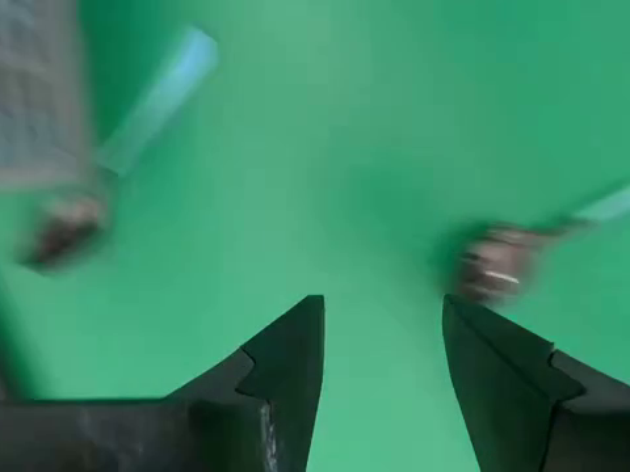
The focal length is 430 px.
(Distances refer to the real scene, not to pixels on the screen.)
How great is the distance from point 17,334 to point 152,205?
130 mm

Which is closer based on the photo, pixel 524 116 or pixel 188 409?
pixel 188 409

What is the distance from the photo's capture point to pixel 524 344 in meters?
0.074

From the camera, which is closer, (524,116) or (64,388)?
(524,116)

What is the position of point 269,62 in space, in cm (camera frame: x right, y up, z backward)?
(-2.6, 10.1, -25.0)

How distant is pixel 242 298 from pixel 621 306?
234mm

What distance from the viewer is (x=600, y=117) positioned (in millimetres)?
229

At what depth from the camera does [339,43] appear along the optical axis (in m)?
0.243

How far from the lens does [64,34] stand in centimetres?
25.7

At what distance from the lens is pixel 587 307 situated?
0.244 m

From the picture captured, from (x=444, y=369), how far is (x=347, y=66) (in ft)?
0.633

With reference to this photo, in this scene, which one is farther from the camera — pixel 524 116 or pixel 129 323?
pixel 129 323

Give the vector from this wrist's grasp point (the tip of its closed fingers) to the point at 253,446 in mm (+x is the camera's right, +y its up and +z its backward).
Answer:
(-27, -4, 60)

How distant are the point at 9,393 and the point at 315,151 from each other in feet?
0.854

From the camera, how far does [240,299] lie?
0.891 ft

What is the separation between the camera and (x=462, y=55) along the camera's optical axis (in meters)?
0.235

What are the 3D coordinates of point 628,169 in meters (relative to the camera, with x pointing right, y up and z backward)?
(0.182, 0.039, -0.231)

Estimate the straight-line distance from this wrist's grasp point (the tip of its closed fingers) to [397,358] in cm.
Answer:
16.9

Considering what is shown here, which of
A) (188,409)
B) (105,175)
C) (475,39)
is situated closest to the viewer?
(188,409)

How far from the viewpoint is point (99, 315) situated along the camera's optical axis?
28.6 cm

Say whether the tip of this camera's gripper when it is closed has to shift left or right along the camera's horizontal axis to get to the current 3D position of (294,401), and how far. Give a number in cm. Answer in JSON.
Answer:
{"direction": "left", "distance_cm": 2.3}

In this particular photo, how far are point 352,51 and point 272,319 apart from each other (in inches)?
6.60

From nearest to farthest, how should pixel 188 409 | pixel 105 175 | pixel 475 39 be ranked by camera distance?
pixel 188 409 → pixel 475 39 → pixel 105 175

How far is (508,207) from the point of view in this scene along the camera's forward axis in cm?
24.3

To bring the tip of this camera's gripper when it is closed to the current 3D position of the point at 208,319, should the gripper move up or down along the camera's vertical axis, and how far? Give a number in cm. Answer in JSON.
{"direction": "down", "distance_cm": 3.3}

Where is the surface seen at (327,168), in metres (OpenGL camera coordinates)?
(0.008, 0.040, -0.254)

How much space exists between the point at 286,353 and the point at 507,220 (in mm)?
211
